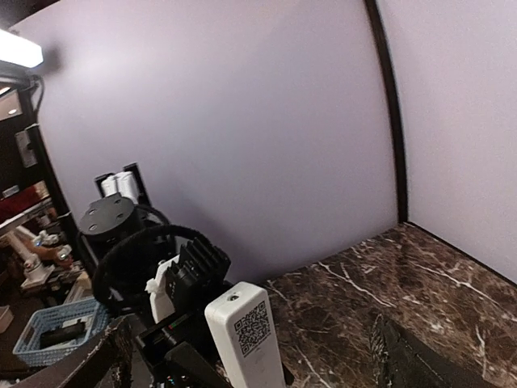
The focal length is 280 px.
Tell me the along-axis distance from the gripper's tips to the black-and-white QR code at (252, 327).
a: 3.7 cm
b: 1.7 cm
c: 2.5 cm
d: 5.4 cm

a

